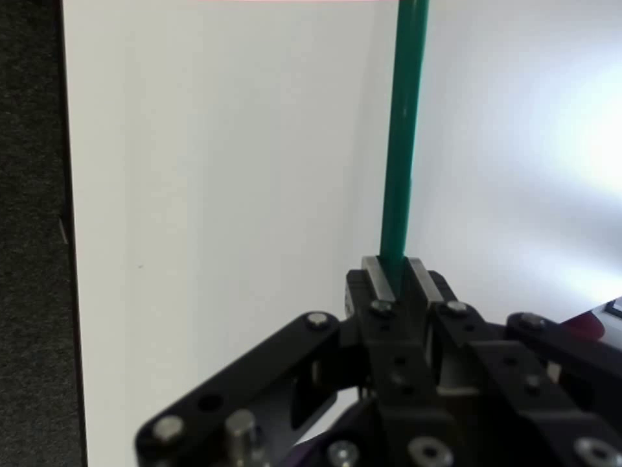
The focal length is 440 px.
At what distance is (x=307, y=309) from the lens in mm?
519

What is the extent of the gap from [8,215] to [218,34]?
0.84 metres

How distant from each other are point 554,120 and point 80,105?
667mm

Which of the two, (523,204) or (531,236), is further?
(531,236)

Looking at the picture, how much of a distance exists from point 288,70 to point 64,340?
1.03 m

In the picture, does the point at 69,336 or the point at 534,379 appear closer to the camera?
the point at 534,379

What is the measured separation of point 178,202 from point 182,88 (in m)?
0.09

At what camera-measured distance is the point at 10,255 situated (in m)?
0.98

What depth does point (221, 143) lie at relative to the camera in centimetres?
38.2

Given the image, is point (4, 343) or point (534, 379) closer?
point (534, 379)

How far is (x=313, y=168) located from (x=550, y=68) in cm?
42.1

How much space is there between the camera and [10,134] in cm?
89.8

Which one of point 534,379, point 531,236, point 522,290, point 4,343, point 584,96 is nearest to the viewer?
point 534,379

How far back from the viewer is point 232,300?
45.0cm

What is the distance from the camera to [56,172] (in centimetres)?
97.2

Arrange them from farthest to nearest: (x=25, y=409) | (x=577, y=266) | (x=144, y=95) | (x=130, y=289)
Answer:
(x=25, y=409) → (x=577, y=266) → (x=130, y=289) → (x=144, y=95)

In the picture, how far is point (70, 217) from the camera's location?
33.1 centimetres

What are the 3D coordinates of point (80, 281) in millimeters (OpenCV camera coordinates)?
(-183, 38, 351)

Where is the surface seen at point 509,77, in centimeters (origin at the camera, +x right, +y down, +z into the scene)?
(26.2, -20.6, 58.9)

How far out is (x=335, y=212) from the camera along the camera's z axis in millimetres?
492

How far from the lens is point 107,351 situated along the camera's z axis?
386 mm

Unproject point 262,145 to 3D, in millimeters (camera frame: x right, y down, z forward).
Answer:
(-45, -81, 407)

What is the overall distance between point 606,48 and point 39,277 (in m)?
1.22
